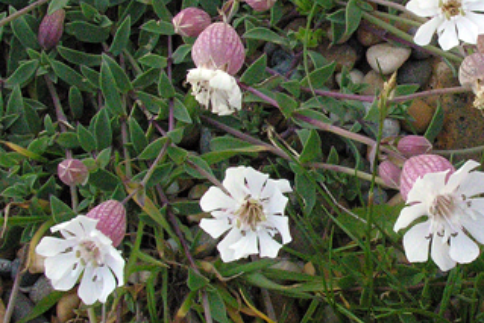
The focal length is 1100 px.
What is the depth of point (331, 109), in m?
0.291
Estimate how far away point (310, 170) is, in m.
0.287
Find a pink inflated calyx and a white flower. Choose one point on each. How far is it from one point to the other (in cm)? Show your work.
Pink inflated calyx: pixel (219, 49), depth ≈ 26.2 cm
White flower: pixel (451, 216), depth ≈ 24.5 cm
Gap across the image ≈ 6.4 cm
Depth gap = 26.2 - 24.5 = 1.7 cm
Total distance = √(gap across the image² + depth gap²) = √(6.4² + 1.7²) = 6.6 cm
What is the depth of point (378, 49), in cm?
30.7
